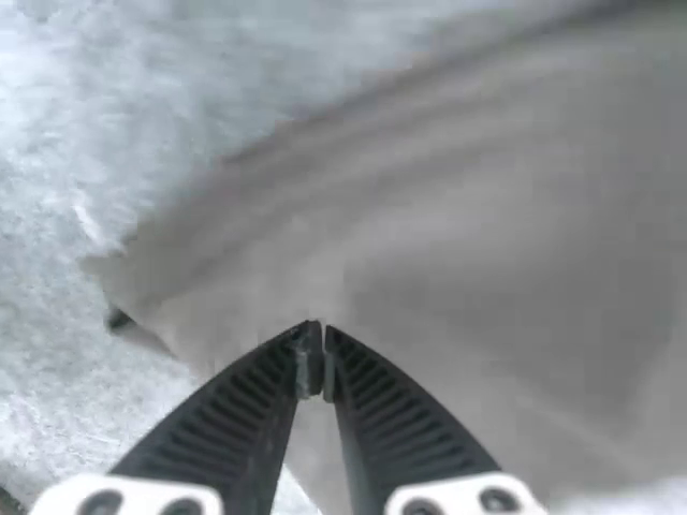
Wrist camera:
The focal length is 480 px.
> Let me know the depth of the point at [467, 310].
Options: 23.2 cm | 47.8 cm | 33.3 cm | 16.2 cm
16.2 cm
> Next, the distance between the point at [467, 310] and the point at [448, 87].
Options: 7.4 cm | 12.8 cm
7.4 cm
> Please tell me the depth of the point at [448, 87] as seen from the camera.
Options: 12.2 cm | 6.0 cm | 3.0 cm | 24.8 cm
12.2 cm
